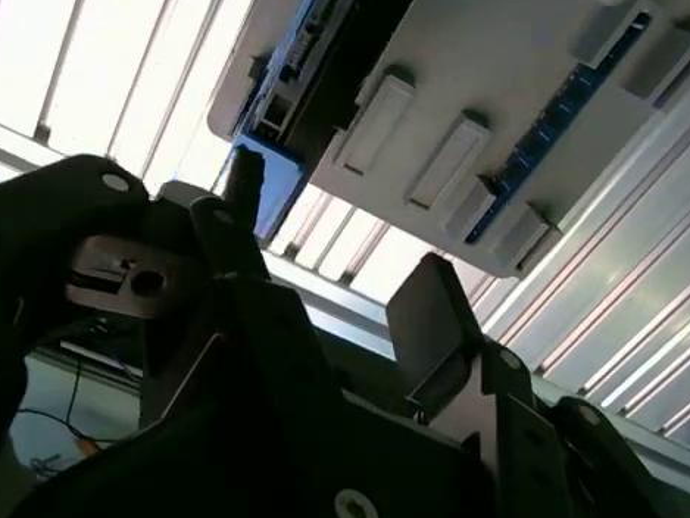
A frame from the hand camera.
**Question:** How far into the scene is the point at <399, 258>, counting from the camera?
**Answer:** about 36.7 cm

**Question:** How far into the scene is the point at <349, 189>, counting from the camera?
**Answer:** about 33.4 cm

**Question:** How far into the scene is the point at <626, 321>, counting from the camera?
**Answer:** about 39.9 cm

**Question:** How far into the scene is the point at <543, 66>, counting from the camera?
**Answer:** about 30.7 cm

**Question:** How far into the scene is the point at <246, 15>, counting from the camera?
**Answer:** about 29.3 cm

